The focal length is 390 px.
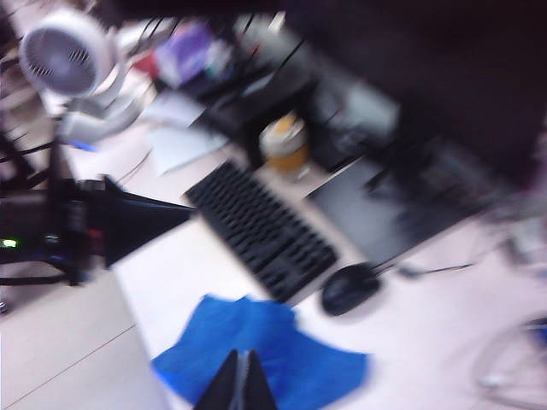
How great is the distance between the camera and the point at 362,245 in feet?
2.218

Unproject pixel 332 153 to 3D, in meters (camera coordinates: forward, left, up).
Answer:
(0.879, -0.121, 0.114)

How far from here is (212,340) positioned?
1.951ft

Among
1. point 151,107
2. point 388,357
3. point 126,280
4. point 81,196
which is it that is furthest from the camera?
point 151,107

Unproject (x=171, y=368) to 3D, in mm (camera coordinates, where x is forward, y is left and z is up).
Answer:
(574, 157, -243)

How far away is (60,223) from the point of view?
0.971 ft

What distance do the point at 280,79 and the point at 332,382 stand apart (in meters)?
0.663

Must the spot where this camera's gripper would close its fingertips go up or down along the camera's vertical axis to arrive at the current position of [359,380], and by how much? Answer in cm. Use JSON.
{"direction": "down", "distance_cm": 19.6}

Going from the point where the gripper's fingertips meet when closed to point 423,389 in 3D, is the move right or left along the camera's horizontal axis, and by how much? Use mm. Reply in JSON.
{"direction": "right", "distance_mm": 198}

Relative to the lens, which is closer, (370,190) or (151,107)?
(370,190)

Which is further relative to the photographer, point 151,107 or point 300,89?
point 151,107

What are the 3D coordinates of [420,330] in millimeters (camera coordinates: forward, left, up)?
(563, -205, -182)

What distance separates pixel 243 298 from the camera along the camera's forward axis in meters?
0.633

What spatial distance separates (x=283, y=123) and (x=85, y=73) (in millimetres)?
444

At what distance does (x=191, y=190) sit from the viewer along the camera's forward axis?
2.761 feet

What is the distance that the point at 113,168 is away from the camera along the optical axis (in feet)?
3.337

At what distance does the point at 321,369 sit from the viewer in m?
0.543

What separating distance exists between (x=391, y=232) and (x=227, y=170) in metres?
0.372

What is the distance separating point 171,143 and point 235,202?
36.1 centimetres

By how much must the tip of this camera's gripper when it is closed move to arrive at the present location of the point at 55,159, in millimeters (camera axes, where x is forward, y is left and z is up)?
(213, 167, 72)

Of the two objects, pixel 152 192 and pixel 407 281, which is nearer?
pixel 407 281

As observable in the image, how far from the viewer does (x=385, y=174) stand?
74.3 cm

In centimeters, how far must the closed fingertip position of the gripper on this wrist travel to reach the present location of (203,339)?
54.5

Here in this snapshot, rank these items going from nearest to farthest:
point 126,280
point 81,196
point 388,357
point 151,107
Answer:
point 81,196 < point 388,357 < point 126,280 < point 151,107

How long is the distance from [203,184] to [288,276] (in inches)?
12.48

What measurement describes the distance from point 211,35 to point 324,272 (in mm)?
673

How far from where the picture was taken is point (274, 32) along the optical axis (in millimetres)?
1039
